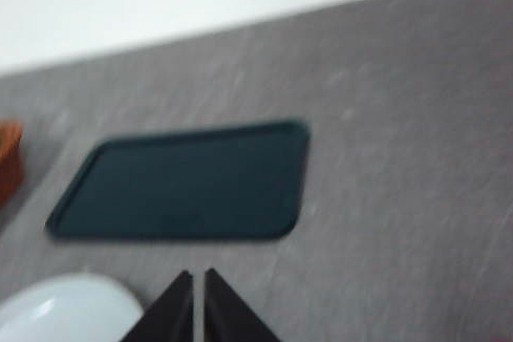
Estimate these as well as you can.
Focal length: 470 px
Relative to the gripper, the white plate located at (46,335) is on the left.
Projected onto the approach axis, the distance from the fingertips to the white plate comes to 8.5 in.
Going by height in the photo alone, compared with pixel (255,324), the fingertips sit higher.
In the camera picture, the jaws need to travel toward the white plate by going down.
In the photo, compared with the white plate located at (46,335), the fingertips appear higher.
